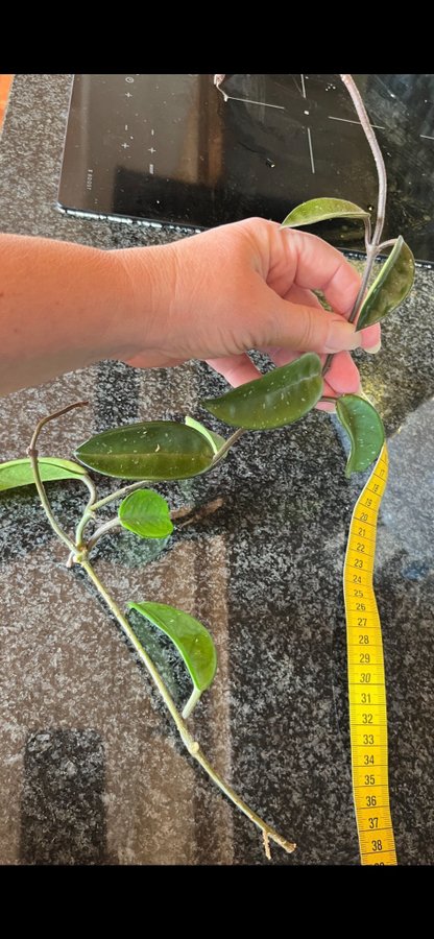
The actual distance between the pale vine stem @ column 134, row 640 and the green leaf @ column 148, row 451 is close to 0.092 m.
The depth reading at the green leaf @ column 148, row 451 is 0.382 m.
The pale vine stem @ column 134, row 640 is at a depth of 0.385 m.
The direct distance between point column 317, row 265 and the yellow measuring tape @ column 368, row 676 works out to 0.215 m.
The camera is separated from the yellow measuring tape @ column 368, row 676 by 0.403 m.
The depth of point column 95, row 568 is 0.411 m.
